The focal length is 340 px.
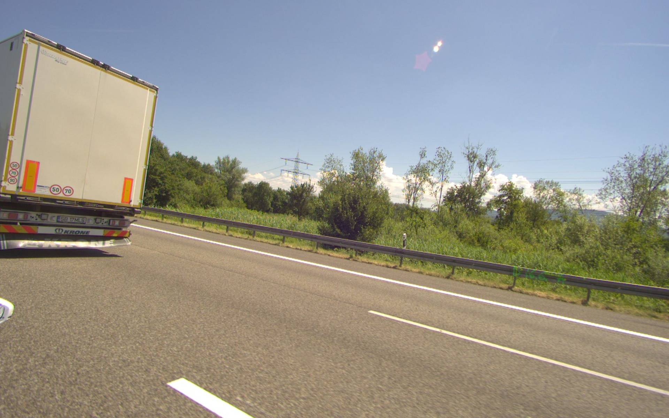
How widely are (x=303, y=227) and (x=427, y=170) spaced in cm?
2743

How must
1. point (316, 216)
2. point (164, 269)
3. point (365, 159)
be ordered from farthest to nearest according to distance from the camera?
point (365, 159)
point (316, 216)
point (164, 269)

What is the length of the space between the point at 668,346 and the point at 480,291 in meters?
4.26

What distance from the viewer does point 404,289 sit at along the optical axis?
8824 millimetres

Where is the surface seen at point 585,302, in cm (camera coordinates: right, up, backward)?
(751, -244, -1035)

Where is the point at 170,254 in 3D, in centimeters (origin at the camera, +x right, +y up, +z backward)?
(-460, -97, -954)

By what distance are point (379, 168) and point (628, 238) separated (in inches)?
1132

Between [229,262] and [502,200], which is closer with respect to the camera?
[229,262]

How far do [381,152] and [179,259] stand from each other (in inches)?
1633

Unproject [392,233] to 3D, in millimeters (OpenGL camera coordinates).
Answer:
(4594, -1187, -28221)

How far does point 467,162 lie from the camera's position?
115 ft

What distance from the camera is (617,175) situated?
2932cm

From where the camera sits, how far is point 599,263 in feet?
69.2

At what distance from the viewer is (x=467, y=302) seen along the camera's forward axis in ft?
27.1

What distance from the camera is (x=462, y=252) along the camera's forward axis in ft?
68.8

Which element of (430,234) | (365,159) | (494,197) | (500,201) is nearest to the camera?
(430,234)

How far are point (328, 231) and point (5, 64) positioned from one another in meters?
13.2

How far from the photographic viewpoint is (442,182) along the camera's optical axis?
40.8 metres

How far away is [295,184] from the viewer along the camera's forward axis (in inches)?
2241

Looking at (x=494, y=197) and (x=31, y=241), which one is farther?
(x=494, y=197)

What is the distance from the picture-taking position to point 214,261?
9.47m

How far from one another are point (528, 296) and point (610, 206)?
84.9ft
